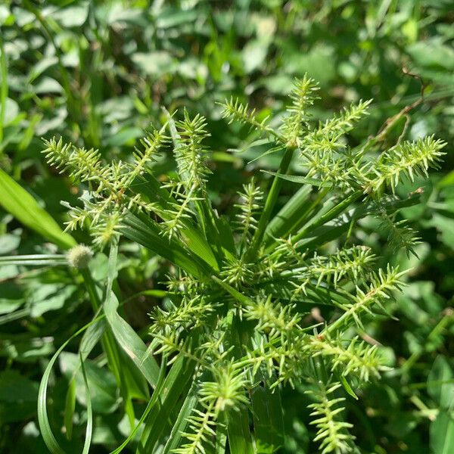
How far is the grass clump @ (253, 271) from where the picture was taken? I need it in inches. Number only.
12.6
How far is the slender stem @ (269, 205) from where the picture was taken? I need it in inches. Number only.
13.1
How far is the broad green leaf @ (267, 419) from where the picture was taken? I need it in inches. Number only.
12.1
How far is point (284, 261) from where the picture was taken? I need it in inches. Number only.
12.7
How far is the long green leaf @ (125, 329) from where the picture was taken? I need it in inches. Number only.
12.7
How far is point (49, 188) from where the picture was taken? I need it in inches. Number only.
16.8
